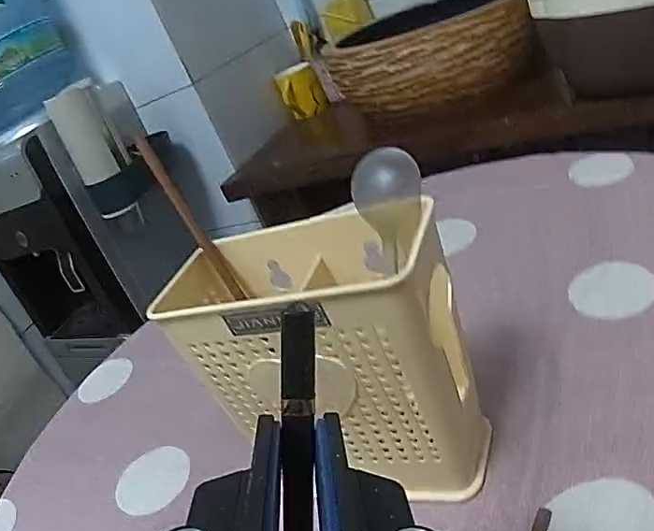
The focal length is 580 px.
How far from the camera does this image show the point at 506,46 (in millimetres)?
795

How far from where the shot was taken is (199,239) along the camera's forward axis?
323 millimetres

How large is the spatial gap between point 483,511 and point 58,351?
3.644 ft

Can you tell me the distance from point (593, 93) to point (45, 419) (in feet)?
4.092

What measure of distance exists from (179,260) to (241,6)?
0.561 meters

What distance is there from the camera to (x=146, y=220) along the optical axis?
1075mm

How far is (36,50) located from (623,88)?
95.8 cm

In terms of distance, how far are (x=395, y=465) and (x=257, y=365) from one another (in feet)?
0.312

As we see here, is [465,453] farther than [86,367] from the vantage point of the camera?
No

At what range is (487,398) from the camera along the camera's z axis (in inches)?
14.03

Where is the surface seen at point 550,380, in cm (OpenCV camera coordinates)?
(14.5, 7.3, 34.7)

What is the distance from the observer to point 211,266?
12.89 inches

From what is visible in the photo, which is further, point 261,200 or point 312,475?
point 261,200

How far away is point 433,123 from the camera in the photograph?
2.786 ft

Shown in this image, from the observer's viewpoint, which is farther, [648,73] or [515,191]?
[648,73]

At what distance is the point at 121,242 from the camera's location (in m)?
1.016

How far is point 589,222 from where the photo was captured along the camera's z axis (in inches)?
18.64

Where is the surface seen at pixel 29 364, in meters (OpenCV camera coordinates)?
(-0.661, 0.217, 1.148)

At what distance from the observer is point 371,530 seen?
8.6cm

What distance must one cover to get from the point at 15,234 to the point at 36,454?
623mm

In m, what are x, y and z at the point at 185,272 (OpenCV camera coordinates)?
(-0.078, 0.004, 0.314)

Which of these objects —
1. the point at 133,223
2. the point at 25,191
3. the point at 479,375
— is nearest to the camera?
the point at 479,375

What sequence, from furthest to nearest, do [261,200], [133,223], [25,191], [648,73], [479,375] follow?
[261,200]
[133,223]
[25,191]
[648,73]
[479,375]
